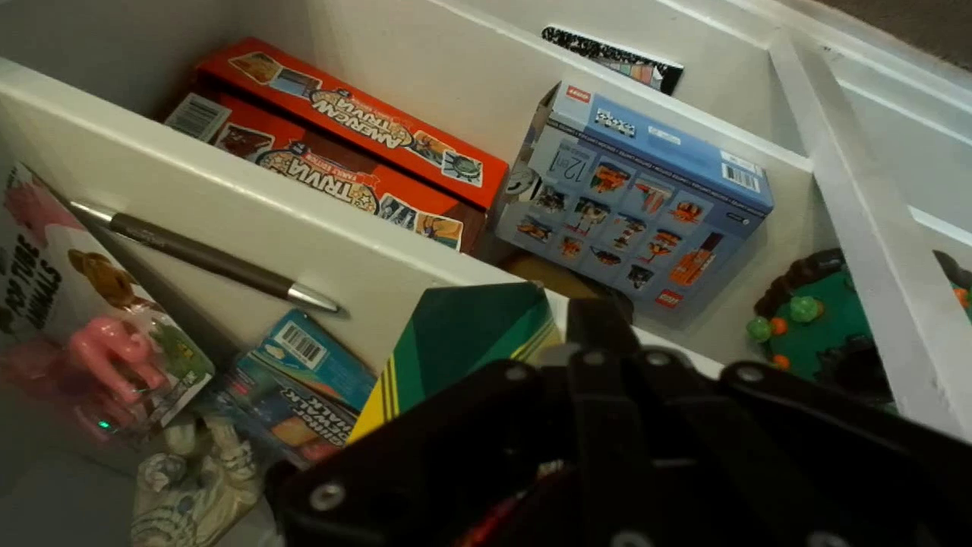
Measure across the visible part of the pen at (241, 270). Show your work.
Actual size ≈ 14.0 cm
Opposite edges: (69, 203), (348, 313)
Apparent size = √((348 − 69)² + (313 − 203)²) = 300 px
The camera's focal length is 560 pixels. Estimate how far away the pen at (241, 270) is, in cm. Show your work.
Depth = focal length × actual size ÷ apparent size = 560 × 14.0 ÷ 300 = 26.1 cm
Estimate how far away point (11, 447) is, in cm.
47.3
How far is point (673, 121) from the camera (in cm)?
46.1
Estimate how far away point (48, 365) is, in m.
0.322
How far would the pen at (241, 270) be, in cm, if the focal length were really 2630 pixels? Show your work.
Depth = focal length × actual size ÷ apparent size = 2630 × 14.0 ÷ 300 = 122.7 cm
